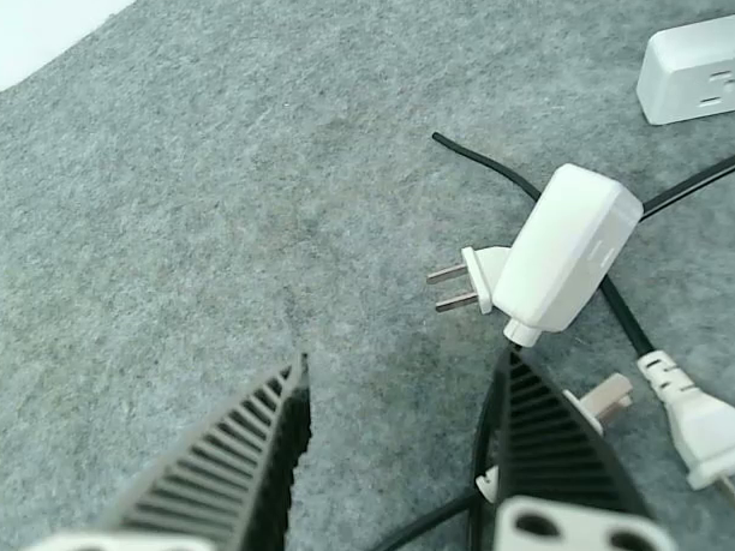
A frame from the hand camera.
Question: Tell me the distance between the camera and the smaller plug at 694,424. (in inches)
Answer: 6.0

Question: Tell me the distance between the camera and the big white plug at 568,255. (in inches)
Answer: 6.2

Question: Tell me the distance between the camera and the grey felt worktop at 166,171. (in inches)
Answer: 11.3

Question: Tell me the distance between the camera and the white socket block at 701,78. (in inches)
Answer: 7.4

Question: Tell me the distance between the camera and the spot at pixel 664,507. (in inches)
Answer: 6.1

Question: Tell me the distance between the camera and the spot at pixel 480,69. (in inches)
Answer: 9.9

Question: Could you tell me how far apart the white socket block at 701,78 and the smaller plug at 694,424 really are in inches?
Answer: 4.6

